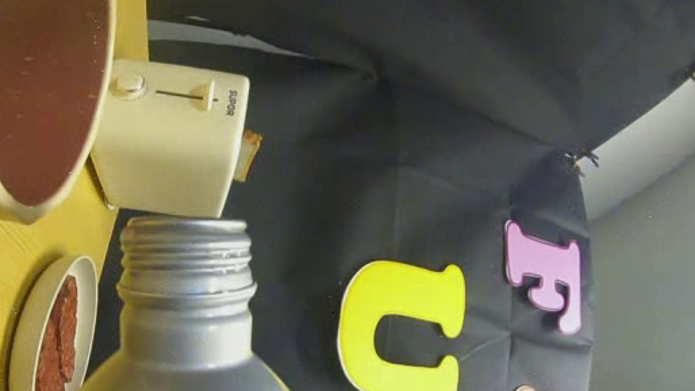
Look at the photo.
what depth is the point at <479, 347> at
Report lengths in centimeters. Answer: I'd say 87.2 centimeters.
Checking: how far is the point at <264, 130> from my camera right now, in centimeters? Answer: Estimated at 88.8 centimeters.
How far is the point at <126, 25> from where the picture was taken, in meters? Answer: Looks like 0.492 meters.
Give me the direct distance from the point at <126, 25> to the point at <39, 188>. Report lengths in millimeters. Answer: 524 millimeters or so.
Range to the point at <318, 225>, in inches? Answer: Roughly 32.5 inches.
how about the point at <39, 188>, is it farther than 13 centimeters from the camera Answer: no
